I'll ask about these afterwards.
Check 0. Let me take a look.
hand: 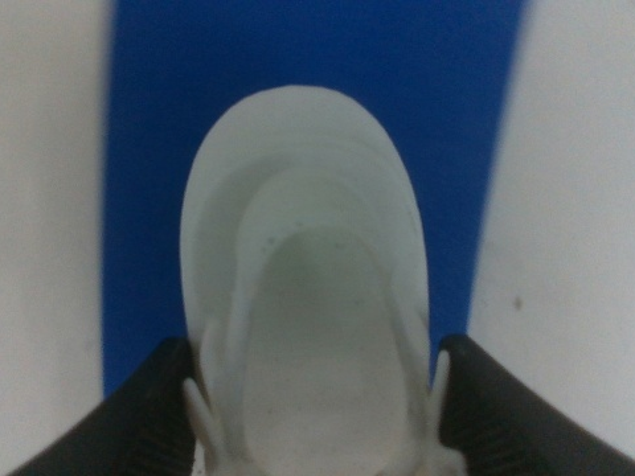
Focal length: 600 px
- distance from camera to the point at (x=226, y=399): 13 cm
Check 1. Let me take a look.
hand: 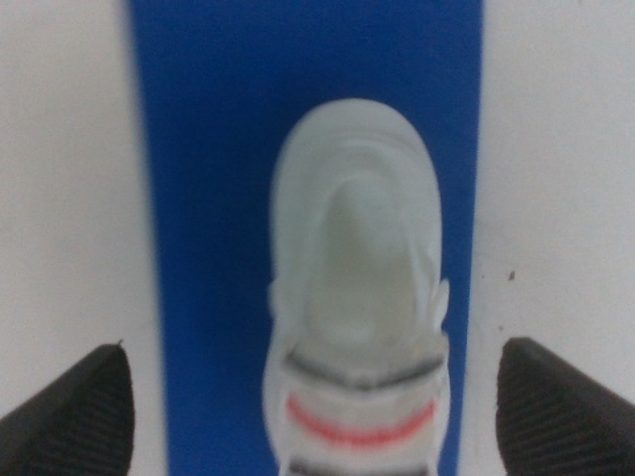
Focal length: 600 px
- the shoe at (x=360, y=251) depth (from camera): 17 cm
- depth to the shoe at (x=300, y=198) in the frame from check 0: 14 cm
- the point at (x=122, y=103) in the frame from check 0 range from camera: 14 cm
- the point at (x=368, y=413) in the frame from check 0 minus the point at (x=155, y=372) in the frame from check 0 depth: 3 cm
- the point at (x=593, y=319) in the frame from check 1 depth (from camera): 19 cm
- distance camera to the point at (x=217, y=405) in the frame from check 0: 13 cm
